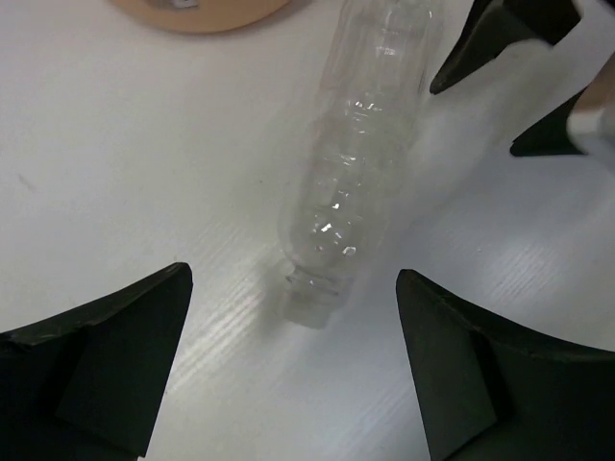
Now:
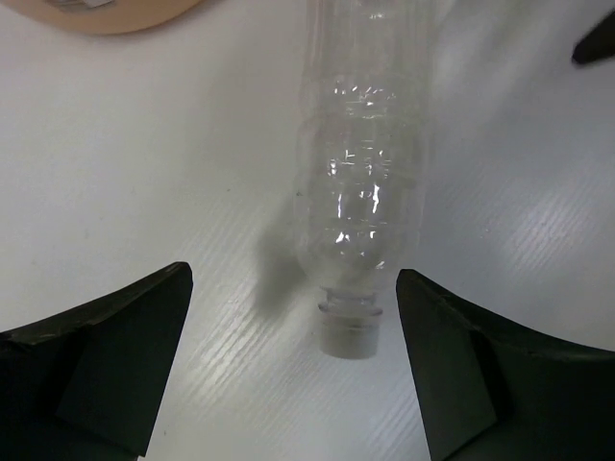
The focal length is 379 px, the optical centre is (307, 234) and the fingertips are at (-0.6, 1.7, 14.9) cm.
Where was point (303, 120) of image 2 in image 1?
[312, 120]
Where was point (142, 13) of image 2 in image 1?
[217, 19]
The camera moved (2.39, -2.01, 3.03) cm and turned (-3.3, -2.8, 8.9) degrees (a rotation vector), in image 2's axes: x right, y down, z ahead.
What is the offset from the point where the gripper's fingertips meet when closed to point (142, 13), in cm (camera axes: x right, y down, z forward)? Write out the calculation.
Match in image 1: (217, 19)
Lens distortion: small
Without the rotation = (217, 19) rotated by (3.3, 2.8, -8.9) degrees = (199, 8)
Disparity in x = 199 − 142 = 57 px
Pixels from centre = 199 − 307 = -108 px
Depth = (focal length × move right − pixels from centre × move ahead) ÷ disparity = (379 × 2.39 − (-108) × 3.03) ÷ 57 = (905.81 − (-327.24)) ÷ 57 = 1233.05 ÷ 57 = 21.6 cm
Right of the camera = (x − centre x) × depth ÷ focal length = (142 − 307) × 21.6 ÷ 379 = -9.4 cm
Down from the camera = (y − centre y) × depth ÷ focal length = (13 − 234) × 21.6 ÷ 379 = -12.6 cm
From the fingertips = (right, down, depth) − fingertips = (-9.4, -12.6, 21.6) − (-0.6, 1.7, 14.9) = (-8.8, -14.3, 6.7) cm
Between the fingers? no
